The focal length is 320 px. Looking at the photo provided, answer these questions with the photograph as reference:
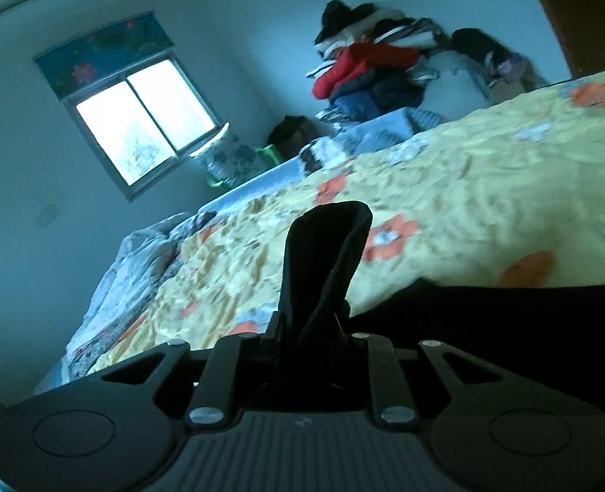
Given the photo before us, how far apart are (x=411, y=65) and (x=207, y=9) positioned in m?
2.164

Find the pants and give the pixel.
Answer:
(329,257)

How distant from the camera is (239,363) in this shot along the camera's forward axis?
0.079 meters

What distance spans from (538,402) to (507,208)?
31.0 cm

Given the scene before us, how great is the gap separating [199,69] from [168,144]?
85.3cm

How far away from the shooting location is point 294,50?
2.453 meters

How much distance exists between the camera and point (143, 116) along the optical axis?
2.257m

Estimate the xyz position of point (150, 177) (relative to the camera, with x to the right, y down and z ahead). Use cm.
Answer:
(-115.9, -51.7, 225.9)

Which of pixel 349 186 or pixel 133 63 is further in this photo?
pixel 133 63

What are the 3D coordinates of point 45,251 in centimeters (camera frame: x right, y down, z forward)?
(-168.8, 4.2, 166.3)

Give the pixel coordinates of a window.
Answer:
(141,126)

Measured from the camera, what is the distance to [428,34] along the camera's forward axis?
1.570 metres

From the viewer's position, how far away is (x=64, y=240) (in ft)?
5.774

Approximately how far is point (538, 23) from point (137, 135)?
9.952 ft

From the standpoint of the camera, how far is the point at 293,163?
51.40 inches

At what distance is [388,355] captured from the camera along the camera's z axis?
80 millimetres

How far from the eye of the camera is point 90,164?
75.70 inches

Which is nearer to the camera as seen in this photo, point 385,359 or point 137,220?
point 385,359

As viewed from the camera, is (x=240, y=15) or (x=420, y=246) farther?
(x=240, y=15)
